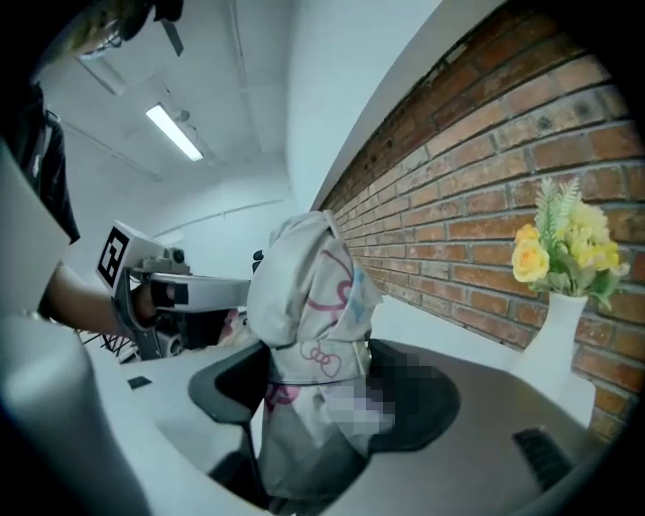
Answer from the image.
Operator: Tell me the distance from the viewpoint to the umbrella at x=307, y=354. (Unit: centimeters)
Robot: 7.1 cm.
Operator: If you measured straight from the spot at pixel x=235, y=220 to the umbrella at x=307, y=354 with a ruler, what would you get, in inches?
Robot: 122.9 in.
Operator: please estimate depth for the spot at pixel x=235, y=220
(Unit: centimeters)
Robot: 259.2 cm.
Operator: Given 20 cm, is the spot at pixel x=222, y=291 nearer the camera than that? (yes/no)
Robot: Yes.
